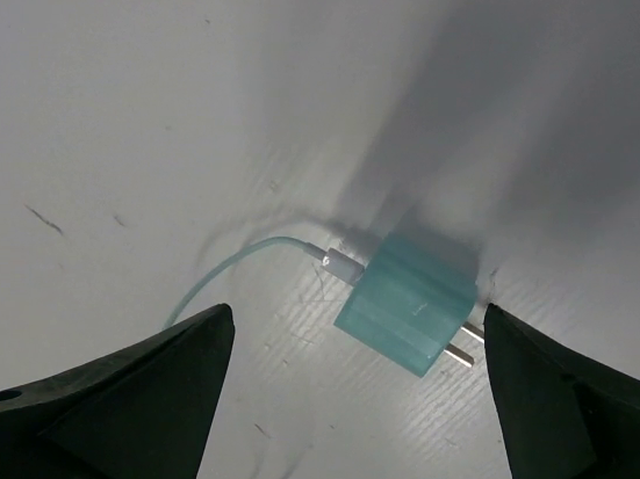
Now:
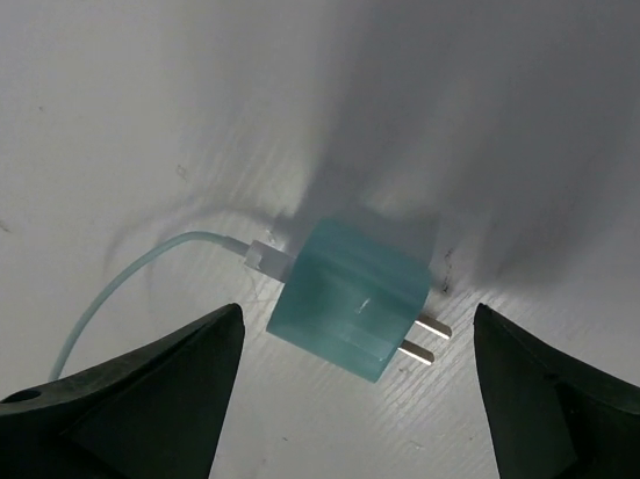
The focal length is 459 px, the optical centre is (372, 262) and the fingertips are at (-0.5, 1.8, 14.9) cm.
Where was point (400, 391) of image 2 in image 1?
[439, 391]
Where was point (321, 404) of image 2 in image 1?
[368, 397]
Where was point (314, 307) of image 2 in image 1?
[376, 308]
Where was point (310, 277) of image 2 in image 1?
[376, 283]
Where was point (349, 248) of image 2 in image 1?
[409, 260]
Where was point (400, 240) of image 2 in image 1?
[452, 258]
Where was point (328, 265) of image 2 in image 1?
[391, 273]
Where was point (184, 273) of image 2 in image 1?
[264, 272]
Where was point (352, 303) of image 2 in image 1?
[409, 307]
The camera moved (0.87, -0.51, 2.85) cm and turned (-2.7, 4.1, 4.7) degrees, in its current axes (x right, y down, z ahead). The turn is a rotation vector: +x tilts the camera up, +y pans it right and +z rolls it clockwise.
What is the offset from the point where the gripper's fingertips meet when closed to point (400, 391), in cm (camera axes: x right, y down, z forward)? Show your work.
Match in image 1: (439, 391)
Lens distortion: small
Without the rotation = (439, 391) rotated by (2.7, -4.1, -4.7) degrees = (414, 363)
Shift in y = 363 - 391 = -28 px
Pixels from centre = 363 - 262 = 101 px
Depth = (focal length · move down - pixels from centre · move ahead) / shift = (459 · (-0.51) - 101 · 2.85) / (-28) = (-234.09 - 287.85) / (-28) = -521.94 / (-28) = 18.6 cm
Right of the camera = (x - centre x) · depth / focal length = (400 - 372) · 18.6 / 459 = 1.1 cm
Down from the camera = (y - centre y) · depth / focal length = (391 - 262) · 18.6 / 459 = 5.2 cm
From the fingertips = (right, down, depth) - fingertips = (1.1, 5.2, 18.6) - (-0.5, 1.8, 14.9) = (1.6, 3.4, 3.7) cm
If I closed now, would that point be between the fingertips? no
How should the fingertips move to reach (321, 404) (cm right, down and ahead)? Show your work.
Match in image 1: (368, 397)
Lens distortion: small
Without the rotation = (368, 397) rotated by (2.7, -4.1, -4.7) degrees = (345, 375)
Shift in y = 375 - 404 = -29 px
Pixels from centre = 375 - 262 = 113 px
Depth = (focal length · move down - pixels from centre · move ahead) / shift = (459 · (-0.51) - 113 · 2.85) / (-29) = (-234.09 - 322.05) / (-29) = -556.14 / (-29) = 19.2 cm
Right of the camera = (x - centre x) · depth / focal length = (321 - 372) · 19.2 / 459 = -2.1 cm
Down from the camera = (y - centre y) · depth / focal length = (404 - 262) · 19.2 / 459 = 5.9 cm
From the fingertips = (right, down, depth) - fingertips = (-2.1, 5.9, 19.2) - (-0.5, 1.8, 14.9) = (-1.6, 4.1, 4.3) cm
If I closed now, would that point be between the fingertips? no
